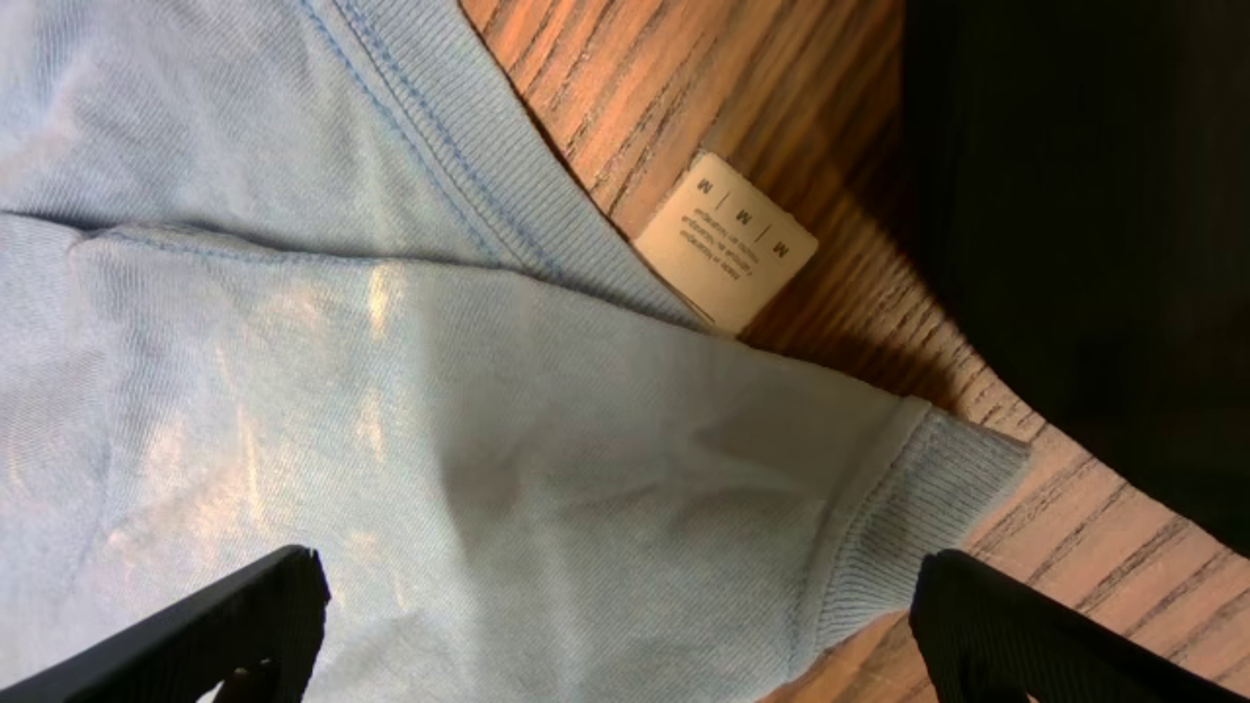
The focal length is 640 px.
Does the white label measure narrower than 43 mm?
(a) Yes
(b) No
a
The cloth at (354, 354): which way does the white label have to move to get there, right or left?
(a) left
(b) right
a
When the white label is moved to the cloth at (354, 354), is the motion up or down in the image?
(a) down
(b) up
a
